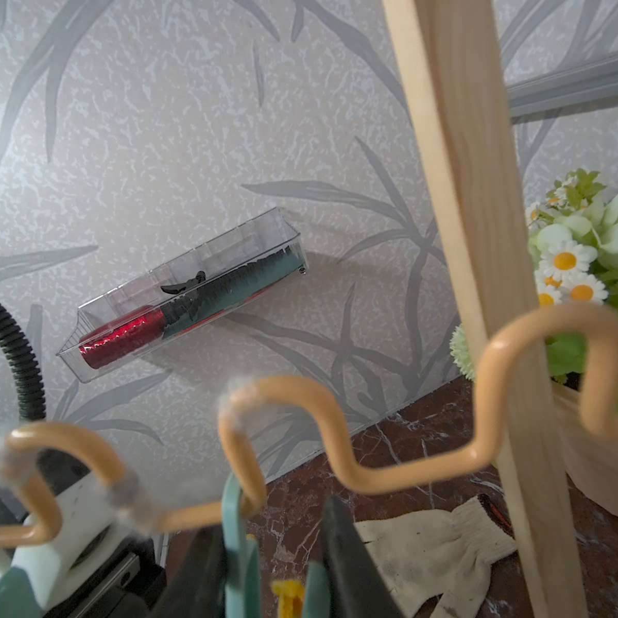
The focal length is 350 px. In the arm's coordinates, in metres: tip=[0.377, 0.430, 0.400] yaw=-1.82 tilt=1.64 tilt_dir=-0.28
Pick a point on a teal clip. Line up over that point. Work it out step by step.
Teal clip: at (241, 548)
Where the gripper would land: (275, 509)
Offset right in the image ~ -0.003 m
Offset up in the image ~ -0.015 m
Image right, in the arm's axes = (cos(yaw), sin(yaw)) = (cos(-1.82), sin(-1.82)) = (-0.247, -0.969)
Image up, in the arm's axes = (-sin(yaw), cos(yaw)) = (0.969, -0.247)
Move = offset right * image right + offset up * image up = -0.003 * (-0.247, -0.969) + (-0.015) * (0.969, -0.247) = (-0.014, 0.007) m
Goal = tip + move = (0.377, 0.430) + (-0.014, 0.007) = (0.363, 0.437) m
Distance to move = sqrt((-0.014)**2 + 0.007**2) = 0.016 m
Lined up before moving (within 0.02 m)? 0.016 < 0.02, so yes
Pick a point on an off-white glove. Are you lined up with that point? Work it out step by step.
Off-white glove: at (434, 550)
Where the gripper would land: (275, 509)
Offset right in the image ~ 0.039 m
Offset up in the image ~ 0.217 m (measured in the arm's xy plane; from this camera angle, the point appears below the landing spot)
Image right, in the arm's axes = (cos(yaw), sin(yaw)) = (cos(-1.82), sin(-1.82)) = (-0.247, -0.969)
Image up, in the arm's axes = (-sin(yaw), cos(yaw)) = (0.969, -0.247)
Move = offset right * image right + offset up * image up = 0.039 * (-0.247, -0.969) + 0.217 * (0.969, -0.247) = (0.201, -0.091) m
Goal = tip + move = (0.377, 0.430) + (0.201, -0.091) = (0.578, 0.339) m
Distance to move = sqrt(0.201**2 + (-0.091)**2) = 0.221 m
Lined up (within 0.02 m)? 0.221 >= 0.02, so no
